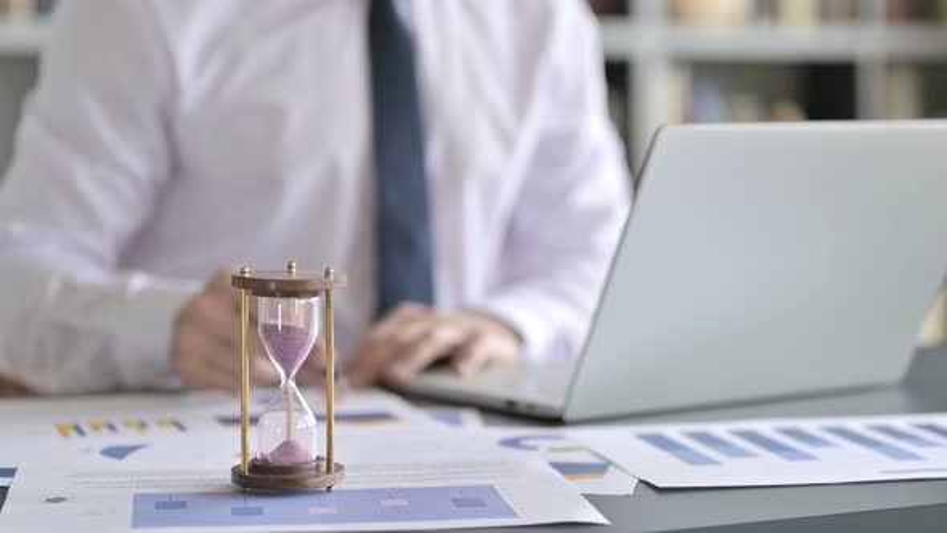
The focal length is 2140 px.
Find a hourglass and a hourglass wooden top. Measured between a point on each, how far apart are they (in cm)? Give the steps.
Hourglass: pixel (288, 358), depth: about 96.0 cm
Hourglass wooden top: pixel (288, 281), depth: about 95.2 cm
Gap across the image: about 3.5 cm
Depth gap = 96.0 - 95.2 = 0.8 cm
Total distance = sqrt(gap across the image^2 + depth gap^2) = sqrt(3.5^2 + 0.8^2) = 3.6 cm
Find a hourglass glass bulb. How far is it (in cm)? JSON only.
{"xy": [288, 358], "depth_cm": 96.0}
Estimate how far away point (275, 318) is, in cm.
95.6
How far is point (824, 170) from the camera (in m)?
1.119
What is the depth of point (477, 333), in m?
1.385
